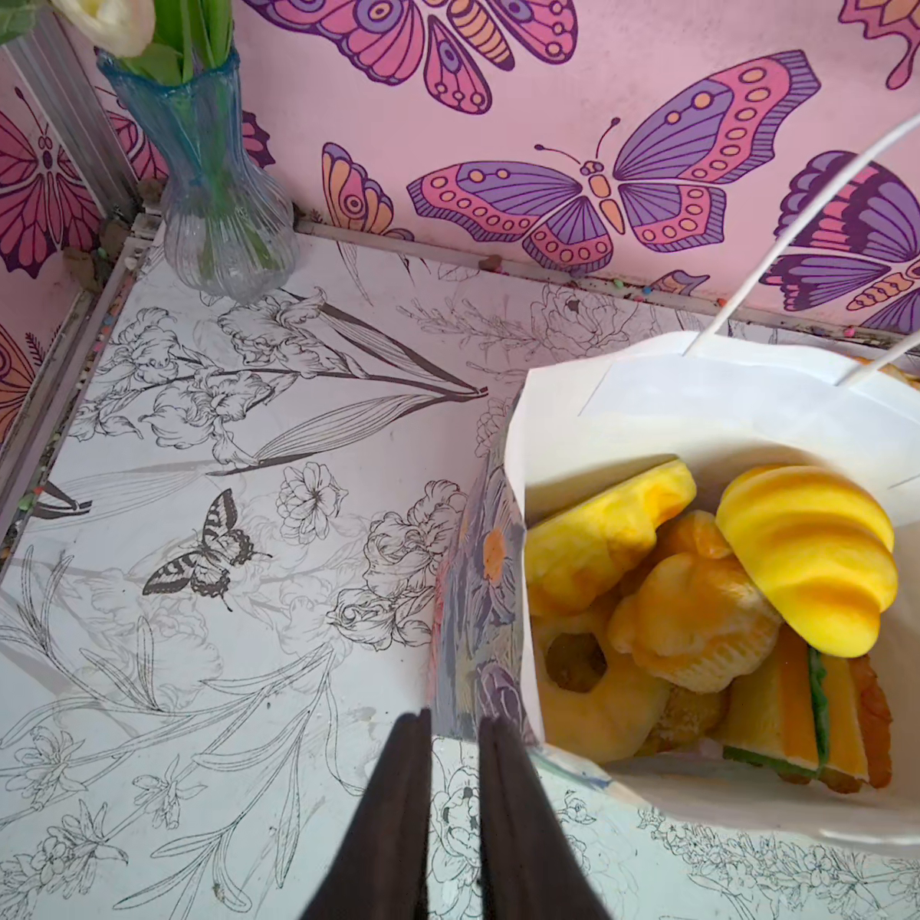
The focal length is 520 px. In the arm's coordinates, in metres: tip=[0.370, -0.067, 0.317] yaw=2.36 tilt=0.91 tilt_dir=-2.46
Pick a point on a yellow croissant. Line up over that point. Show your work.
Yellow croissant: at (806, 557)
Going straight down, the gripper lands at: (464, 743)
Offset right in the image ≈ 0.142 m
Offset up in the image ≈ 0.054 m
Image right, in the arm's axes = (cos(yaw), sin(yaw)) = (cos(2.36), sin(2.36)) = (-0.710, 0.704)
Image up, in the arm's axes = (-sin(yaw), cos(yaw)) = (-0.704, -0.710)
Move = offset right × image right + offset up × image up = 0.142 × (-0.710, 0.704) + 0.054 × (-0.704, -0.710) = (-0.139, 0.062) m
Target = tip + move = (0.370, -0.067) + (-0.139, 0.062) = (0.231, -0.005) m
Distance to move = √((-0.139)² + 0.062²) = 0.152 m
Lined up to begin with (within 0.02 m)? 0.152 ≥ 0.02, so no
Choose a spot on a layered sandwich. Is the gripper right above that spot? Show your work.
Layered sandwich: at (806, 711)
Going straight down, the gripper lands at: (464, 743)
Offset right in the image ≈ 0.167 m
Offset up in the image ≈ 0.004 m
Image right, in the arm's axes = (cos(yaw), sin(yaw)) = (cos(2.36), sin(2.36)) = (-0.710, 0.704)
Image up, in the arm's axes = (-sin(yaw), cos(yaw)) = (-0.704, -0.710)
Move = offset right × image right + offset up × image up = 0.167 × (-0.710, 0.704) + 0.004 × (-0.704, -0.710) = (-0.121, 0.115) m
Target = tip + move = (0.370, -0.067) + (-0.121, 0.115) = (0.249, 0.048) m
Distance to move = √((-0.121)² + 0.115²) = 0.167 m
Lined up (within 0.02 m)? 0.167 ≥ 0.02, so no
